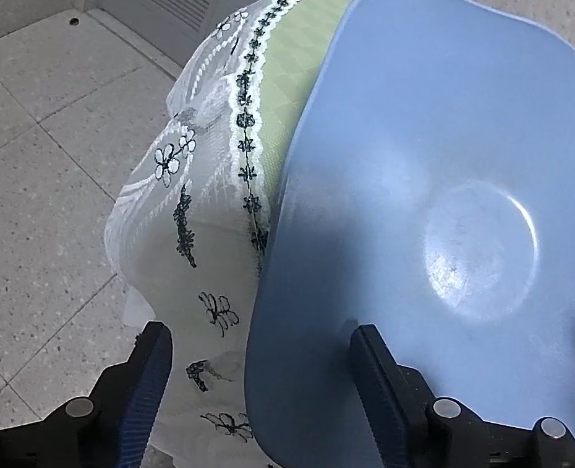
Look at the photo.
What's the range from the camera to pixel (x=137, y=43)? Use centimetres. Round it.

It's about 136 cm away.

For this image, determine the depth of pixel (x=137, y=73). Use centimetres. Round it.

I'd estimate 137 cm.

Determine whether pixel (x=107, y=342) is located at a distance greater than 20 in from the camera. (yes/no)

yes

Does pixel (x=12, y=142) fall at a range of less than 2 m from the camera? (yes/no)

yes

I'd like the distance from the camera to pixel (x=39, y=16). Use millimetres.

Close to 1124 mm.

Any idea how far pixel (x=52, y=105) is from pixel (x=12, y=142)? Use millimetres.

Close to 210 mm.

